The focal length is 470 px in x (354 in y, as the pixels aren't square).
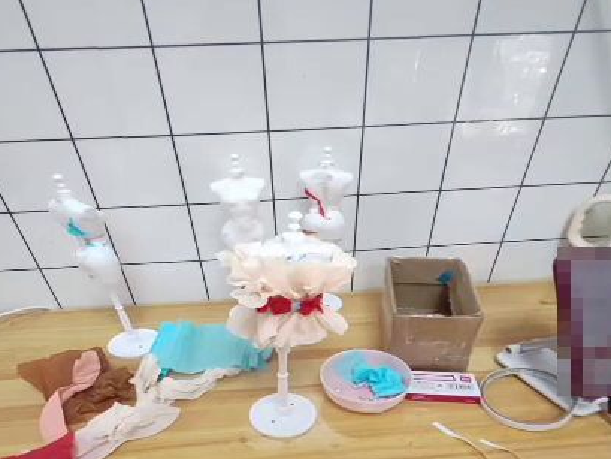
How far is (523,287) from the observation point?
0.68 metres

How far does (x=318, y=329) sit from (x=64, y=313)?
0.44m

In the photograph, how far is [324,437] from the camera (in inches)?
15.24

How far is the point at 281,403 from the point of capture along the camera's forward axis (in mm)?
418

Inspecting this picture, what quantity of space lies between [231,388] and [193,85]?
399 millimetres

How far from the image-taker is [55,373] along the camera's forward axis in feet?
1.47

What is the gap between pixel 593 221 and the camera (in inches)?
25.75

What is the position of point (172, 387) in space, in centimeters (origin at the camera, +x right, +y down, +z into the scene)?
(-13.6, 21.0, 43.9)

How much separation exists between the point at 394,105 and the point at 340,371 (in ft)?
1.21

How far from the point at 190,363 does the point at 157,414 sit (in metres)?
0.09

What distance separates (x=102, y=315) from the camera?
0.61 meters

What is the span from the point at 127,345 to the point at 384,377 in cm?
30.0

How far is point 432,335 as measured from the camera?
443mm

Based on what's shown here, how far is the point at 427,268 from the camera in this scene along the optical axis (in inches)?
22.51

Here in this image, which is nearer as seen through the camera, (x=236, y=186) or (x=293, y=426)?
(x=293, y=426)

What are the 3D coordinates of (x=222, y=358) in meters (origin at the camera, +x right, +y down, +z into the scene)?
(-0.091, 0.186, 0.487)

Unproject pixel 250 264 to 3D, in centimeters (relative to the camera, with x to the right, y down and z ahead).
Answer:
(-3.5, 2.9, 29.6)

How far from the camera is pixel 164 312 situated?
24.25 inches

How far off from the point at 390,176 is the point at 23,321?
563mm
